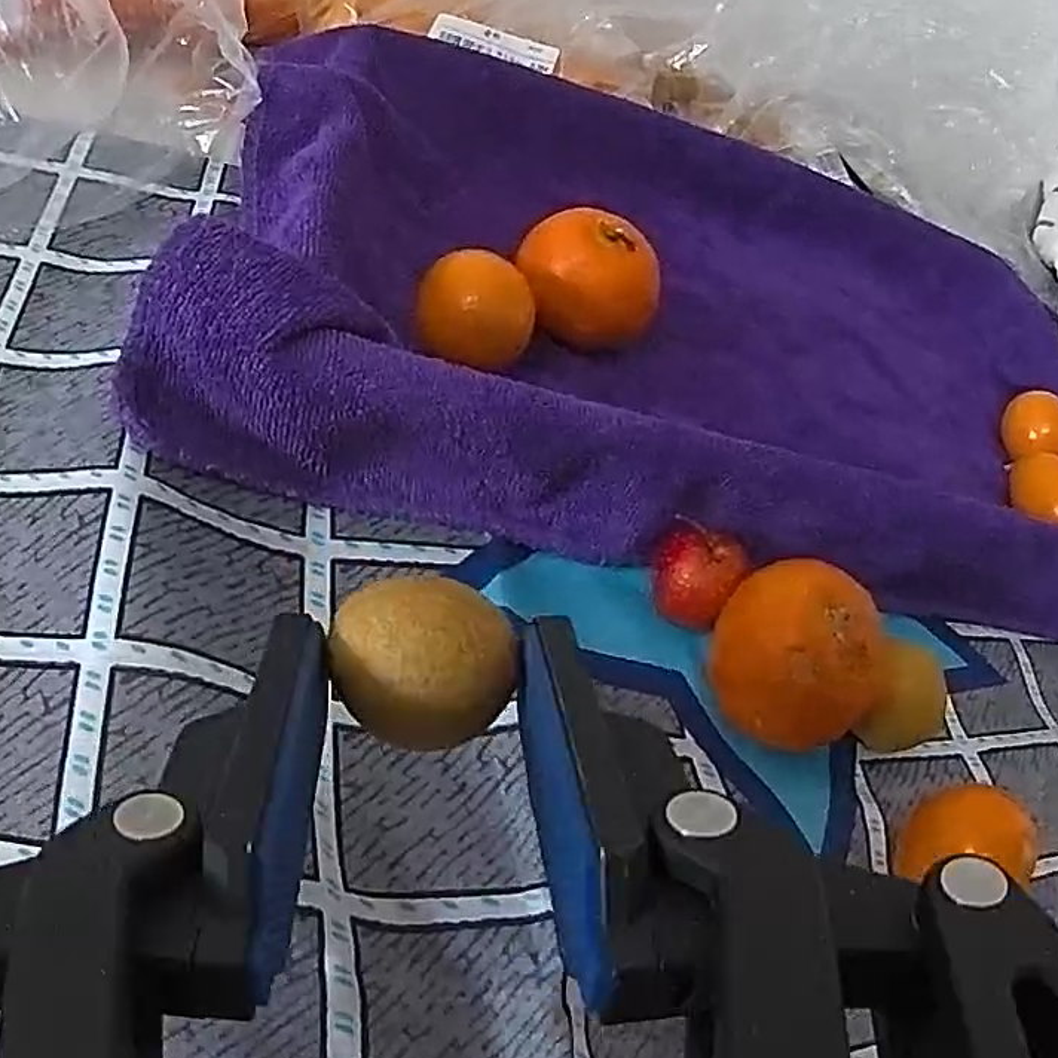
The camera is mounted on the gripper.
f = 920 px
Prompt: If the arm must stay on the far side of the kiwi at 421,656 from the small orange at 586,260, which side of the kiwi should it be on, right or left?
Response: left

Prompt: If a sideways scanning beam hits the kiwi after the small orange at 586,260, is it travelling toward the right or left?
Response: left

Prompt: For which would a laser rangefinder at the camera measure a longer light flight time: the kiwi or the small orange at 586,260?
Response: the small orange

Prompt: Suppose the picture is drawn on a screen starting at its bottom row. Which shows up first, the kiwi or the small orange at 586,260?
Response: the kiwi

Prompt: If the photo is trimmed a little at a time from the bottom, which of the small orange at 586,260 or the kiwi gets cut off first?
Response: the kiwi

